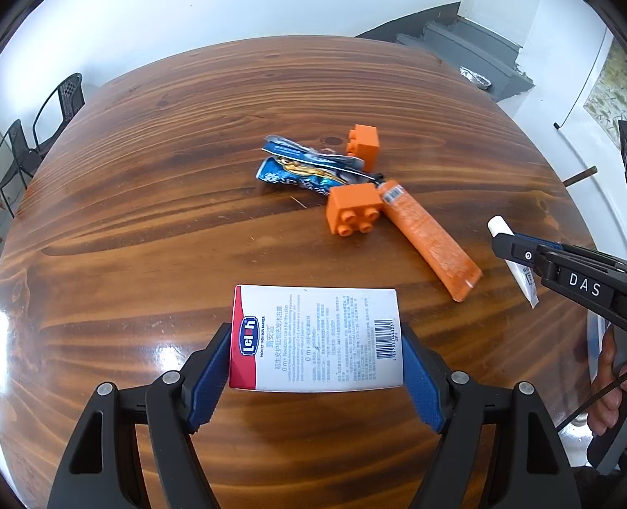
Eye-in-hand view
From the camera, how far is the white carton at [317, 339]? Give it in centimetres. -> 9.8 cm
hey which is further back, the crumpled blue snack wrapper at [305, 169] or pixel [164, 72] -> pixel [164, 72]
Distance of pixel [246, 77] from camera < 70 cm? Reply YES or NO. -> YES
